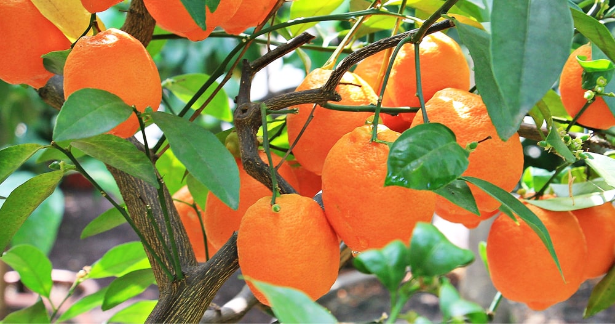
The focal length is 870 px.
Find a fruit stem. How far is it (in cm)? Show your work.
Position in the image: (268, 154)
Endpoints: (261, 103), (274, 204)
Size in pixels = √((274 - 261)² + (204 - 103)²) = 102 px
True size ≈ 6.3 cm
Depth = focal length × true size / size in pixels = 870 × 6.3 / 102 = 53.7 cm
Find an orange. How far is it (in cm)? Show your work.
Position in the image: (482, 158)
Endpoints: (456, 89), (492, 214)
Size in pixels = √((492 - 456)² + (214 - 89)²) = 130 px
True size ≈ 8.1 cm
Depth = focal length × true size / size in pixels = 870 × 8.1 / 130 = 54.2 cm
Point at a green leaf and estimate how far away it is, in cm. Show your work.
Position in the image: (518, 211)
Endpoints: (462, 177), (562, 274)
Size in pixels = √((562 - 462)² + (274 - 177)²) = 139 px
True size ≈ 7.9 cm
Depth = focal length × true size / size in pixels = 870 × 7.9 / 139 = 49.4 cm
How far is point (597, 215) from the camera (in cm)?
69.0
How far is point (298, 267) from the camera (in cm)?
52.5
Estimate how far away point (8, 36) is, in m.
0.572
